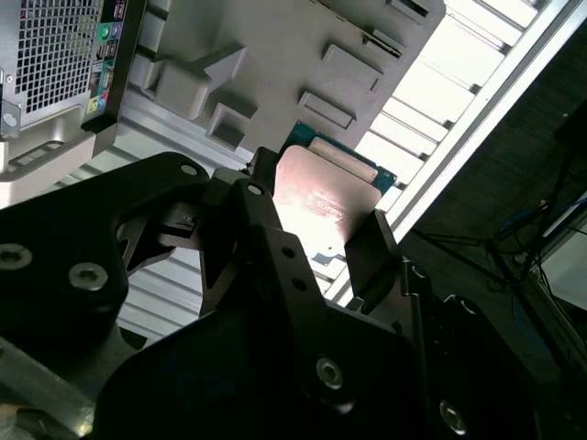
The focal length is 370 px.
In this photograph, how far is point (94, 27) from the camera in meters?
0.291

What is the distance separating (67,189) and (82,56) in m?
0.278

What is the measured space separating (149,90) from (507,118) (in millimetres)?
1175

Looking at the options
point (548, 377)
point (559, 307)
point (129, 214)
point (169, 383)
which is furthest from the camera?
point (548, 377)

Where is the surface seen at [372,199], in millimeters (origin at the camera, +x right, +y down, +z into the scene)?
(32, -7, 143)

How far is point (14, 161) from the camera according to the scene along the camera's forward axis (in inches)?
10.29

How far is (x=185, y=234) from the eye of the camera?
0.344ft

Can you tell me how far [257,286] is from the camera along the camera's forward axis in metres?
0.079

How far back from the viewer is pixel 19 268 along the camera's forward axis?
0.058m

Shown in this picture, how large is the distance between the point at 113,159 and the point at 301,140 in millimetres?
360

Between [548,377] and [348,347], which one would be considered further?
[548,377]

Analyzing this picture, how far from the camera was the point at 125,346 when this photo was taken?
0.211 feet

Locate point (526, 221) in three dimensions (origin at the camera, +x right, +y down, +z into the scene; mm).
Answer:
(779, 11, 1195)

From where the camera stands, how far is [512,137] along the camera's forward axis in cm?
118.2

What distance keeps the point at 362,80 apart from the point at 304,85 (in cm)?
5.7

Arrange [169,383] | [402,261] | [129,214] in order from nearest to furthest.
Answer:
[169,383] → [129,214] → [402,261]

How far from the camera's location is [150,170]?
97 millimetres

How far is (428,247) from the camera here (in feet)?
4.578

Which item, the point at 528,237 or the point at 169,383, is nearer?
the point at 169,383

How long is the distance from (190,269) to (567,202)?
1310 millimetres

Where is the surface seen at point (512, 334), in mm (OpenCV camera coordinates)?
(986, 520, 1613)

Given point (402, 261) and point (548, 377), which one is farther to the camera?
point (548, 377)
